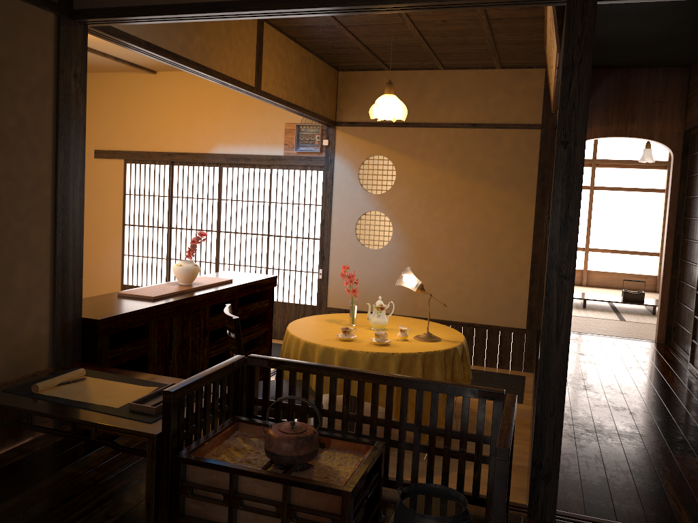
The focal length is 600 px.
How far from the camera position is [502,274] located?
615 centimetres

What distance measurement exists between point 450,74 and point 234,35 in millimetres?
2616

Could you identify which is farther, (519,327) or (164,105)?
(164,105)

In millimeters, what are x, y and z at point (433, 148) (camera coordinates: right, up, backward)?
(877, 1000, -6295)

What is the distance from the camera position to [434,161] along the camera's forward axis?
248 inches

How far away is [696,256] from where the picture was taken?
16.7ft

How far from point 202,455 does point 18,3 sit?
2076mm

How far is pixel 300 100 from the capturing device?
565cm

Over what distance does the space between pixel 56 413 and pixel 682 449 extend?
301 centimetres

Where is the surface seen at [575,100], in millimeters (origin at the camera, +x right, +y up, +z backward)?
(840, 532, -2238)

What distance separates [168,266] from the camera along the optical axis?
7382 mm

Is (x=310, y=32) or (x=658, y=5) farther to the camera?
(x=310, y=32)

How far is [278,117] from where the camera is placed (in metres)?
6.81

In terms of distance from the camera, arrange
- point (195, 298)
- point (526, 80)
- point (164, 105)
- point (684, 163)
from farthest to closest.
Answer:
1. point (164, 105)
2. point (526, 80)
3. point (684, 163)
4. point (195, 298)

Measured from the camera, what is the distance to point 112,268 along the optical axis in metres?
7.61

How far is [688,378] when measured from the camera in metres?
4.54

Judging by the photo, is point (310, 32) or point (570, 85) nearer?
point (570, 85)

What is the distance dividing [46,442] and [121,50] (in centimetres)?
457

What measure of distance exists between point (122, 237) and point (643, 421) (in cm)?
617

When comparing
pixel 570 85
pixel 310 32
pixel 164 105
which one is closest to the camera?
pixel 570 85

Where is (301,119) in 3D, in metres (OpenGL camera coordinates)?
(-0.53, 1.39, -6.73)

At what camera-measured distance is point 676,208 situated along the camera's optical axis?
5.63 metres

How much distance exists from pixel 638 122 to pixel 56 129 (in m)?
5.03
